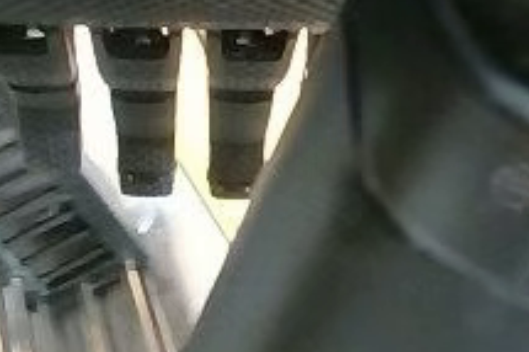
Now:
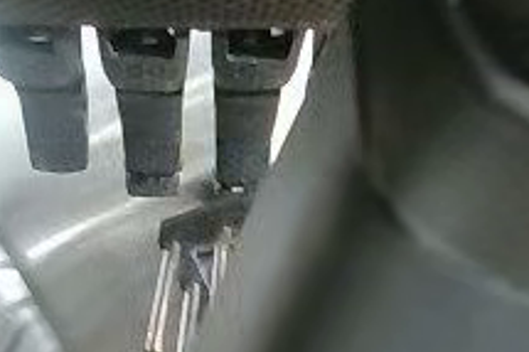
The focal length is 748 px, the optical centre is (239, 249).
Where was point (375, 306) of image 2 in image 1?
on the gripper
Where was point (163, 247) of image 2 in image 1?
out of view
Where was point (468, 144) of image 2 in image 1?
on the gripper
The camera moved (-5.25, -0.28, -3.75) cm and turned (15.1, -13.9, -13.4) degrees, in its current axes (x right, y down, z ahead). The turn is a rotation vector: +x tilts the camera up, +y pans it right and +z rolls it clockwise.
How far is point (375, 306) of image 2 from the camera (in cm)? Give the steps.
Same point in image 1: it moves with the camera, so can't triangulate
Depth by eye ~ 5.4 cm
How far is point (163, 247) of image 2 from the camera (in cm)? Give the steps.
Same point in image 1: out of view, so can't triangulate
Depth by eye ~ 40.8 cm
